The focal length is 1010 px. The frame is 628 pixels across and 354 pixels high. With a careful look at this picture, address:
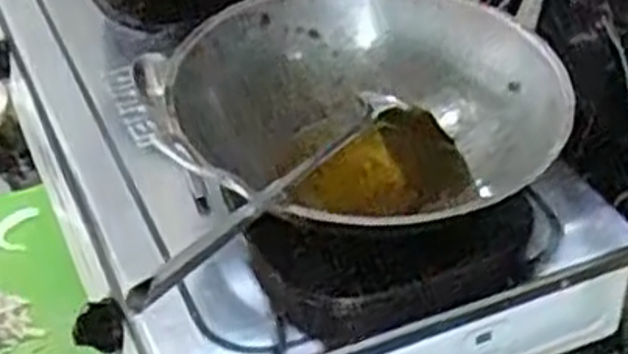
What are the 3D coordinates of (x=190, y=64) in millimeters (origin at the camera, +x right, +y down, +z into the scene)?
(-94, -85, 788)

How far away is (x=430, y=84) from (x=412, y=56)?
0.094 ft

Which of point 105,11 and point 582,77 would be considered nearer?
point 582,77

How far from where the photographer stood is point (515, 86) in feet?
2.602

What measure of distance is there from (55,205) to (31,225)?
2.9cm

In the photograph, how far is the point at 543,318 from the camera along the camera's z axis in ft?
2.485

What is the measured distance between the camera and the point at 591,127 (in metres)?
0.841

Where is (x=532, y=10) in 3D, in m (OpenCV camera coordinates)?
(0.176, -0.134, 0.817)

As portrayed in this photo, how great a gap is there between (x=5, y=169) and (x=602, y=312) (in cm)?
63.6

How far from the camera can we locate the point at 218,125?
0.805 meters

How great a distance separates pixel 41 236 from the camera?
975 millimetres

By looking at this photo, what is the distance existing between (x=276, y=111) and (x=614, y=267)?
0.939ft

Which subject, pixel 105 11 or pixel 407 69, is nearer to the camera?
pixel 407 69

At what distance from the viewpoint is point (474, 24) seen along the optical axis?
2.728ft

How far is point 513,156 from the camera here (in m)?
0.724

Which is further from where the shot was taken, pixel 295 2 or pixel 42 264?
pixel 42 264

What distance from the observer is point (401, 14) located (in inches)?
33.20

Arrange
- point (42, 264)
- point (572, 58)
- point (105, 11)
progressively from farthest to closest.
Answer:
point (105, 11) > point (42, 264) > point (572, 58)

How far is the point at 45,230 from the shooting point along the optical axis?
0.979 meters

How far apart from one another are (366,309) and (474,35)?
0.256m

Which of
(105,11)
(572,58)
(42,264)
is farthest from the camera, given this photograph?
(105,11)

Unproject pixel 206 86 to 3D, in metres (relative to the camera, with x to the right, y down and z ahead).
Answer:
(-0.082, -0.069, 0.791)

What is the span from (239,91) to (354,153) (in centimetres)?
10.1
